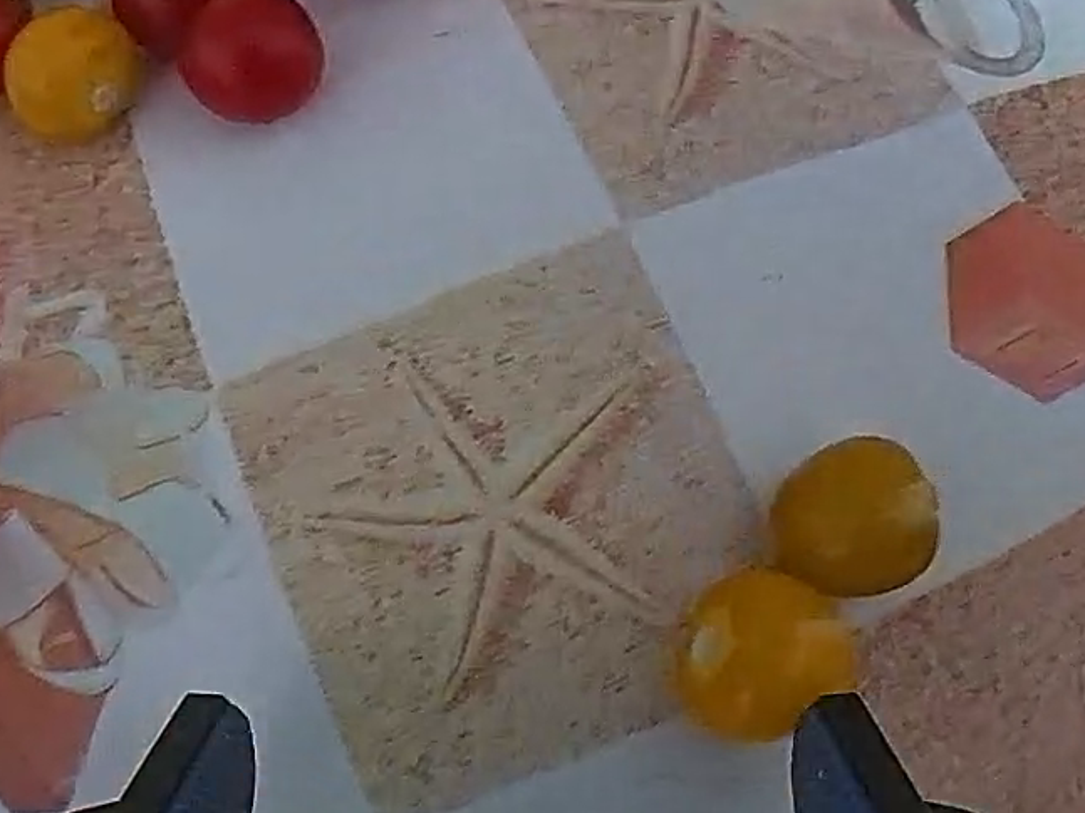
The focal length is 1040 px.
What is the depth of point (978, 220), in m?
0.150
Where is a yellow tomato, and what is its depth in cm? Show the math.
Pixel: (767, 647)
Edge pixels: (682, 703), (832, 603)
Size in the image = sqrt((832 - 682)**2 + (703 - 603)**2) = 180 px
Actual size ~ 2.2 cm
Depth = focal length * actual size / size in the image = 1040 * 2.2 / 180 = 12.7 cm
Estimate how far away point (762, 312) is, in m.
0.146
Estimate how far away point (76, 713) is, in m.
0.131
